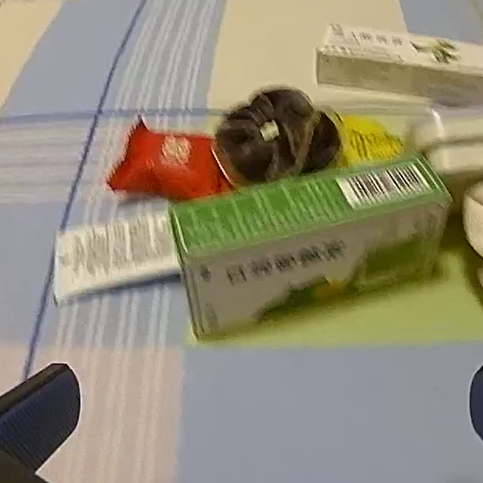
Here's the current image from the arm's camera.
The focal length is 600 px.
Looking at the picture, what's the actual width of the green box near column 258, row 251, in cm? The green box near column 258, row 251 measures 5.7 centimeters across.
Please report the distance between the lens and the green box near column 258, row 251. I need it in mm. Measured from the camera, the green box near column 258, row 251 is 236 millimeters away.
